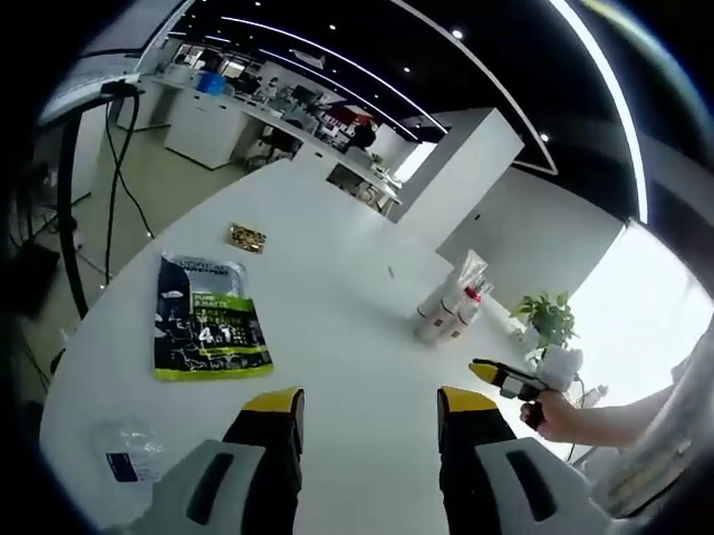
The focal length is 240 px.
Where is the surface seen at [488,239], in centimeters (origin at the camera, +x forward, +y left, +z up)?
(304.6, -174.0, 62.6)

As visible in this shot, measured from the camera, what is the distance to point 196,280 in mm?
212

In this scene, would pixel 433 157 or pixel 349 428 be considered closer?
pixel 349 428

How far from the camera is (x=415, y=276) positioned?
0.696 metres

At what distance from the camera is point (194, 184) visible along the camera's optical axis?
59.34 inches

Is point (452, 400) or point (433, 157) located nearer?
point (452, 400)

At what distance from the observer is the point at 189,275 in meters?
0.209

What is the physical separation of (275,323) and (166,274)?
14.1cm

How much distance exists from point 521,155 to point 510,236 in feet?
4.715

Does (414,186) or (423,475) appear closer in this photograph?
(423,475)

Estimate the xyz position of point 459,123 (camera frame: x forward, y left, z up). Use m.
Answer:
(2.498, -1.252, 2.174)

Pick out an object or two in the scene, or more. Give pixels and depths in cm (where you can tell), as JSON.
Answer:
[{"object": "potted plant", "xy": [549, 318], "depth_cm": 87.0}, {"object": "crumpled clear wrapper", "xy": [128, 455]}]

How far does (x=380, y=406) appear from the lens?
0.254 metres

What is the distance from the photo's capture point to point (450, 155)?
7.816 ft

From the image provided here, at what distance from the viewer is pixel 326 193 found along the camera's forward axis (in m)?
0.804

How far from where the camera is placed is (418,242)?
1.154 m

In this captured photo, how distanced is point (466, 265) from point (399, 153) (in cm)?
598.7

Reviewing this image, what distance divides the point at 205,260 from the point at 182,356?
13.8cm
